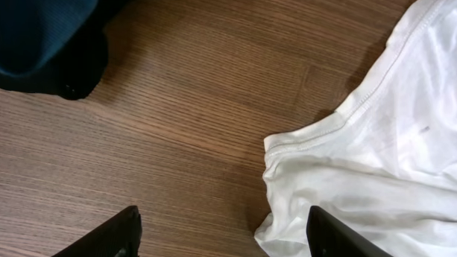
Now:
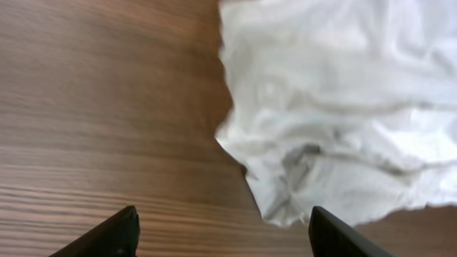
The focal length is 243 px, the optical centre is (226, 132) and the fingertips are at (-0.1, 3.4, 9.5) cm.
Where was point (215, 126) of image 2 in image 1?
[254, 228]
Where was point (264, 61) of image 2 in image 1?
[297, 180]
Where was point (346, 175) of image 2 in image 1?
out of view
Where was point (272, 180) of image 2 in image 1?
out of view
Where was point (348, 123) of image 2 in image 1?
[370, 232]
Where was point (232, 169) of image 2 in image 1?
out of view
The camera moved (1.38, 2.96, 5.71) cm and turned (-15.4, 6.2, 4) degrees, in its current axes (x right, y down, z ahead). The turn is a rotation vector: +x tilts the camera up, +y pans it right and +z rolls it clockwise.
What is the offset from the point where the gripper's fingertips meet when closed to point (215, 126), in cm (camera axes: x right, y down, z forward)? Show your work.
In image 1: (254, 228)
Lens distortion: small
Without the rotation = (254, 228) rotated by (15.4, -6.2, -4) degrees = (230, 157)
Parallax in y = 157 - 126 = 31 px
Pixels from centre = 157 - 132 = 25 px
Depth = (focal length × move down - pixels from centre × move ahead) / parallax = (243 × 2.96 - 25 × 5.71) / 31 = (719.28 - 142.75) / 31 = 576.53 / 31 = 18.6 cm
Right of the camera = (x - centre x) × depth / focal length = (215 - 226) × 18.6 / 243 = -0.8 cm
Down from the camera = (y - centre y) × depth / focal length = (126 - 132) × 18.6 / 243 = -0.5 cm
From the fingertips = (right, down, depth) - fingertips = (-0.8, -0.5, 18.6) - (-0.1, 3.4, 9.5) = (-0.7, -3.9, 9.1) cm
Between the fingers? no
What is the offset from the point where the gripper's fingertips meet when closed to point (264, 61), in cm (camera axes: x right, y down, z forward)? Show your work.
In image 1: (297, 180)
Lens distortion: small
Without the rotation = (297, 180) rotated by (15.4, -6.2, -4) degrees = (269, 110)
Parallax in y = 110 - 61 = 49 px
Pixels from centre = 110 - 132 = -22 px
Depth = (focal length × move down - pixels from centre × move ahead) / parallax = (243 × 2.96 - (-22) × 5.71) / 49 = (719.28 - (-125.62)) / 49 = 844.9 / 49 = 17.2 cm
Right of the camera = (x - centre x) × depth / focal length = (264 - 226) × 17.2 / 243 = 2.7 cm
Down from the camera = (y - centre y) × depth / focal length = (61 - 132) × 17.2 / 243 = -5.0 cm
From the fingertips = (right, down, depth) - fingertips = (2.7, -5.0, 17.2) - (-0.1, 3.4, 9.5) = (2.8, -8.4, 7.7) cm
Between the fingers? no
